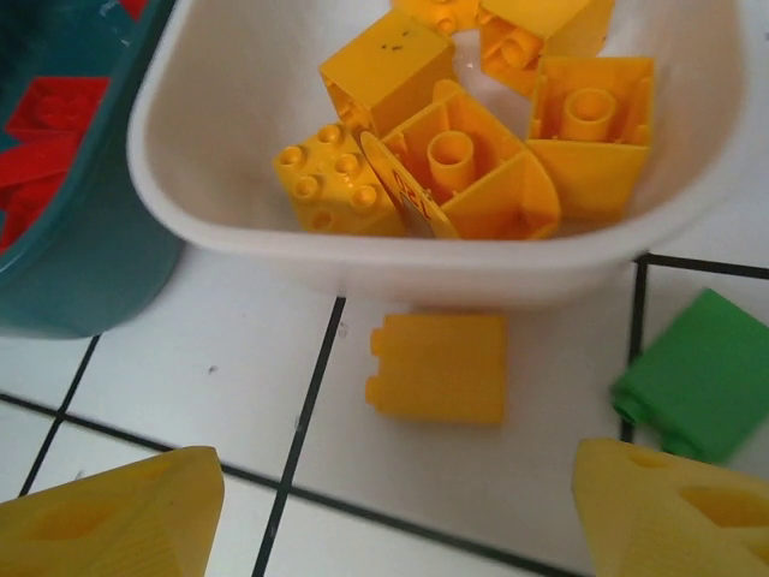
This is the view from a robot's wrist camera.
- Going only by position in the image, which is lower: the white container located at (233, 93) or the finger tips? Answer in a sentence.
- In the image, the finger tips appear lower than the white container located at (233, 93).
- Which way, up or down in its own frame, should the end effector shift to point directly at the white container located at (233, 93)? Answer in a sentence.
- In the tool frame, pointing straight at the white container located at (233, 93) requires the gripper to move up.
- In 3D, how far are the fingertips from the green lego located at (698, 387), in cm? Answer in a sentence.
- Distance from the claw tips to the green lego located at (698, 387) is estimated at 8.9 centimeters.
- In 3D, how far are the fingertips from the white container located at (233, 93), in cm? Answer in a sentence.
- Distance from the claw tips to the white container located at (233, 93) is estimated at 15.6 centimeters.
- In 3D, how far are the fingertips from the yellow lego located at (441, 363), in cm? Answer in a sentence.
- Distance from the claw tips to the yellow lego located at (441, 363) is estimated at 5.5 centimeters.
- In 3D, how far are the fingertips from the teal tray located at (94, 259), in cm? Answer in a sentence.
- Distance from the claw tips to the teal tray located at (94, 259) is estimated at 12.4 centimeters.
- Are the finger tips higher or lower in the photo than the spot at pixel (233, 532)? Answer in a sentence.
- The finger tips are higher in the photo.
